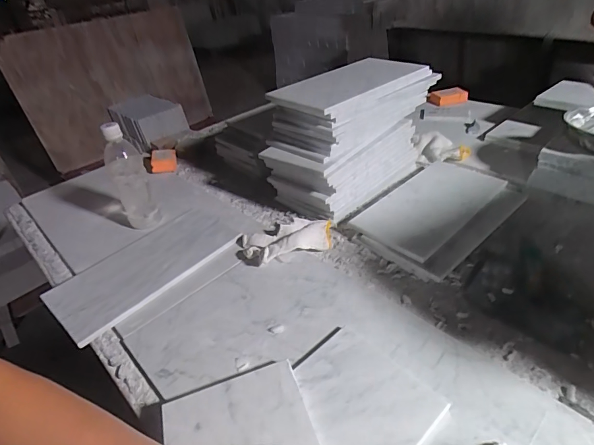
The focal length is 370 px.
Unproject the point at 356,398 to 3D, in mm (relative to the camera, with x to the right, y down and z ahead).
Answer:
(67, 198, 419)

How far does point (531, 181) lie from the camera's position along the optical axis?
75.4cm

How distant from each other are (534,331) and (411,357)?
0.17 m

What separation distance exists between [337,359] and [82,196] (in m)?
0.78

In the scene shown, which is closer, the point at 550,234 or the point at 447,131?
the point at 550,234

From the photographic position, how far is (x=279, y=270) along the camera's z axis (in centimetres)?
61.7

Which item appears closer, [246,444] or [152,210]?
[246,444]

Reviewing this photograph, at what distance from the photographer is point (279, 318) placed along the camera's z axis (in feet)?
1.76

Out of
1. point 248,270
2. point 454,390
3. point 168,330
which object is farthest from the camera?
point 248,270

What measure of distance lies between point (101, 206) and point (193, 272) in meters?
0.39

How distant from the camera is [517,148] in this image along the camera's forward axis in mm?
872

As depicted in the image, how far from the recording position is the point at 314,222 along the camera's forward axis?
0.70 meters

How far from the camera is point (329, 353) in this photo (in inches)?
18.49

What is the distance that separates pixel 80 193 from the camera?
3.077ft

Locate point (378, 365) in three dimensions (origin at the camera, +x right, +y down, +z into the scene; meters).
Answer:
(0.099, 0.173, 0.452)

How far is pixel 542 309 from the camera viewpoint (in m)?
0.52

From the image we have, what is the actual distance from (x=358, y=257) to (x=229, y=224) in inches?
10.34

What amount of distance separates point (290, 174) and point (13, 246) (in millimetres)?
1611

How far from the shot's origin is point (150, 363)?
49.6 cm

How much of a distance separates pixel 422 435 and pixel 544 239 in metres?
0.43

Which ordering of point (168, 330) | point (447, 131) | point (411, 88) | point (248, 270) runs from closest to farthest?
1. point (168, 330)
2. point (248, 270)
3. point (411, 88)
4. point (447, 131)

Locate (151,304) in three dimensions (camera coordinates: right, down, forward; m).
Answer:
(-0.226, 0.128, 0.583)

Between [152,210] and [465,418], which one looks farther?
[152,210]
